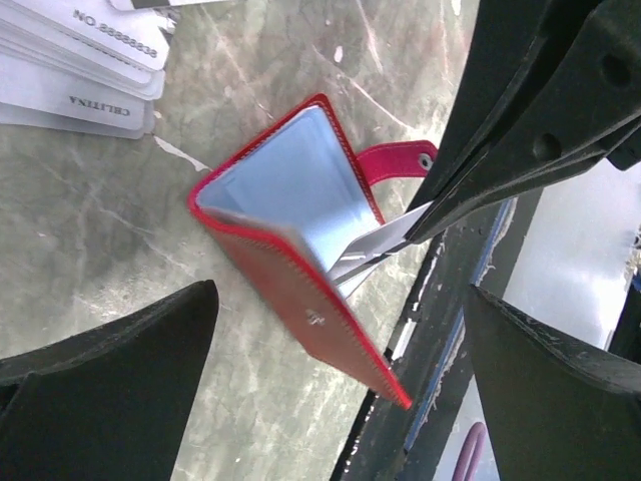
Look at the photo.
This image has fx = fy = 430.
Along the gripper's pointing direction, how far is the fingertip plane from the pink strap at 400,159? 103 mm
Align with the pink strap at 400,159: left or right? right
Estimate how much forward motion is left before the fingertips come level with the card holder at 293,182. 76 mm
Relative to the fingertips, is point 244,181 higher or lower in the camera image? higher
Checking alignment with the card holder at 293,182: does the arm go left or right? left
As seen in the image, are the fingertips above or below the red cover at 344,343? above
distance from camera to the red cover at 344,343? 167 mm
